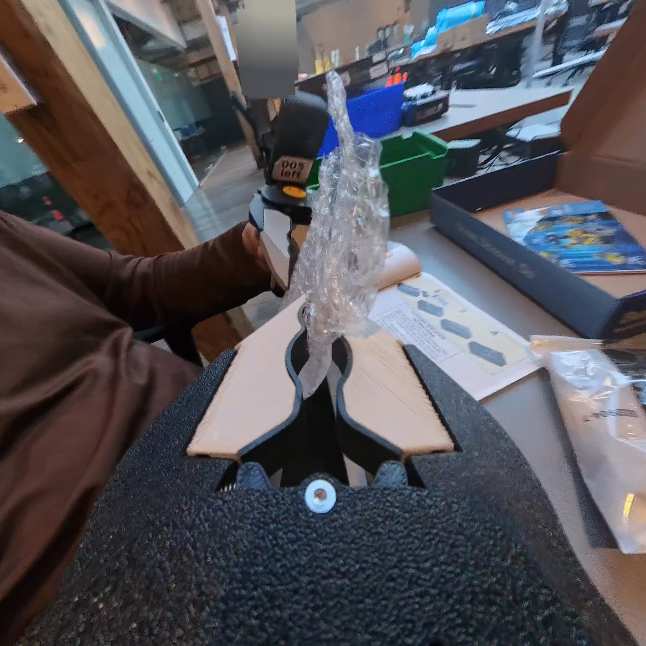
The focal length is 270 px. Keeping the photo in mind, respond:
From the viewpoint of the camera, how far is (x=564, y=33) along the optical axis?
3.475m

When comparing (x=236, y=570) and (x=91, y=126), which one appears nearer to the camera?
(x=236, y=570)

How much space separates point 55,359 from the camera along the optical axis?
264 mm

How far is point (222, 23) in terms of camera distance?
3.838 metres

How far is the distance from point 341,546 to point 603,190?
59.9 cm

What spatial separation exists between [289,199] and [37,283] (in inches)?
11.32

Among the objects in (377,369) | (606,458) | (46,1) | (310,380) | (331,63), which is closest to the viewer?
(377,369)

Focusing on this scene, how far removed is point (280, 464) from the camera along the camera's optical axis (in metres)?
0.074

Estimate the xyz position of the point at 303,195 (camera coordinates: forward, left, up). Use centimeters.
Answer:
(29.5, 2.1, 13.9)

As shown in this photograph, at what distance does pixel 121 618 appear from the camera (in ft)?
0.125

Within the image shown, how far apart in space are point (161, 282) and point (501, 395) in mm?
456

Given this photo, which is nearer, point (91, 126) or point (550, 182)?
point (550, 182)

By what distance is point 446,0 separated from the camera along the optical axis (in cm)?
396.4

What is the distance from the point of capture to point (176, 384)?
315mm

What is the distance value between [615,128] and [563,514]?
53.4 centimetres

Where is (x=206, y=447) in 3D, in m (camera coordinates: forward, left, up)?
(0.064, 0.027, -0.029)

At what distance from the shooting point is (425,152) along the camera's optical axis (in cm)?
58.2
